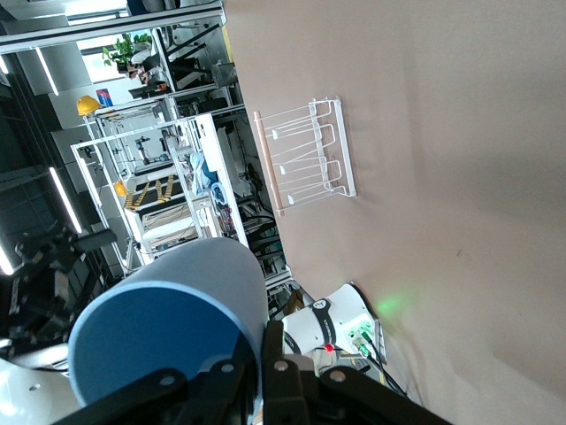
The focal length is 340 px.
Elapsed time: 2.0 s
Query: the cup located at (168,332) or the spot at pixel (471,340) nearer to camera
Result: the cup located at (168,332)
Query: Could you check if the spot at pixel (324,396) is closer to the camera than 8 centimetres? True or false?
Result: false
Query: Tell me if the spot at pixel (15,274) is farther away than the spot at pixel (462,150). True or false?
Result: false
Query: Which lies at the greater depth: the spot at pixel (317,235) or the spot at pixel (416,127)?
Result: the spot at pixel (317,235)
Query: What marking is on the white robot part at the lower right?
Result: A dark band around it
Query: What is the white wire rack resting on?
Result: The white wire rack is resting on a plain beige surface.
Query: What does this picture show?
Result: A sideways view of a workshop or lab, with a blue-grey cup at a black gripper, a white wire rack on a beige surface, and metal-framed shelving in the background.
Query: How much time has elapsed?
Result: The elapsed time is 2.0 s.
